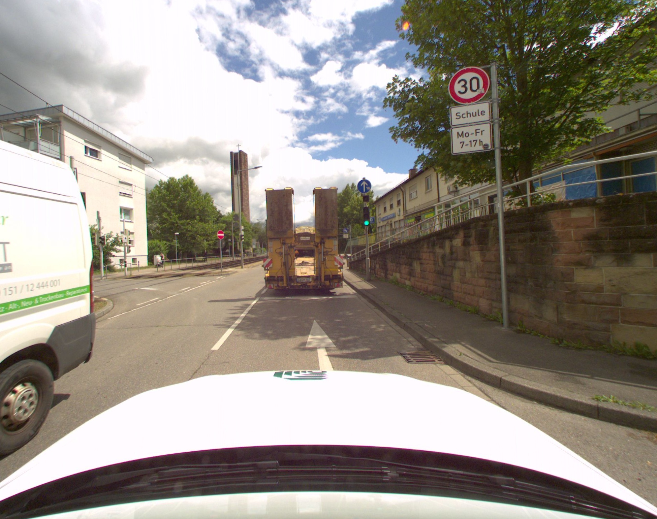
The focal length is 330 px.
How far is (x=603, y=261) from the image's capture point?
14.3ft

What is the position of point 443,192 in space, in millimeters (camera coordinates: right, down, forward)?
(8855, -5224, 26612)

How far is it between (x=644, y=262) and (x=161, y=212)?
53.2 metres

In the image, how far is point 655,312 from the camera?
13.5ft

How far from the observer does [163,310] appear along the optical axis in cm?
824

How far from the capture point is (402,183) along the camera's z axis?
34.5m

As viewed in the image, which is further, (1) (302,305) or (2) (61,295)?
(1) (302,305)

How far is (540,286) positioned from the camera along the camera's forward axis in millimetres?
5009

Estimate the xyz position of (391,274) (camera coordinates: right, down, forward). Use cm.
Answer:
(225, 52, 1243)

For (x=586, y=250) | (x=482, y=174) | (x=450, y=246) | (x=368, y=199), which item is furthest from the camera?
(x=368, y=199)

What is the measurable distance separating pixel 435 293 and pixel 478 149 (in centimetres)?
399

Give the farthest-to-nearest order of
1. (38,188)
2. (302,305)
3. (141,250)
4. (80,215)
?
1. (141,250)
2. (302,305)
3. (80,215)
4. (38,188)

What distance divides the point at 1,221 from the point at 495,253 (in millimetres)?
6435

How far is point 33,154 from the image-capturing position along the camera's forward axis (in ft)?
8.58

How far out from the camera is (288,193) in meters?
9.95

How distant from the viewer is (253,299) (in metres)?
9.95

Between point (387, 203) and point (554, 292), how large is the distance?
1528 inches

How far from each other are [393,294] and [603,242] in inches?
217

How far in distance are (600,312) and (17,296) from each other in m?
6.08

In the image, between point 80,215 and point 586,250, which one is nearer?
point 80,215

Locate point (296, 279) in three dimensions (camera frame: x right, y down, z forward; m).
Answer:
(-1.06, 0.61, 10.48)

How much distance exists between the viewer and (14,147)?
8.00 ft

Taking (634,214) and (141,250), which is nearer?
(634,214)
